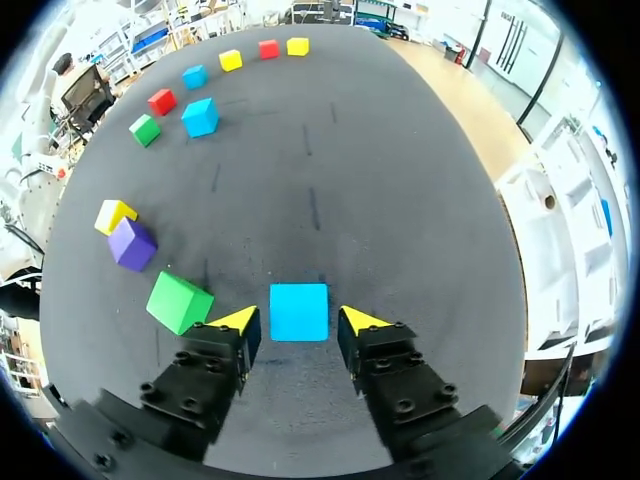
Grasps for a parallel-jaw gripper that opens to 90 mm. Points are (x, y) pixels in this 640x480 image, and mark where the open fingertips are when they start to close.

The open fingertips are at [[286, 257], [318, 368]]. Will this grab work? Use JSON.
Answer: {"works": true}

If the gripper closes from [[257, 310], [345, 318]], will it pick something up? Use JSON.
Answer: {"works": true}

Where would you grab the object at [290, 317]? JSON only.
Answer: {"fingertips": [[259, 311], [343, 310]]}

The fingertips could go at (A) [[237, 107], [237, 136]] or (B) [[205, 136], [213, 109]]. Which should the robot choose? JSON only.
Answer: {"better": "B", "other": "misses"}

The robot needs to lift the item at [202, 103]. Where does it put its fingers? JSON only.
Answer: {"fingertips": [[183, 128], [225, 119]]}

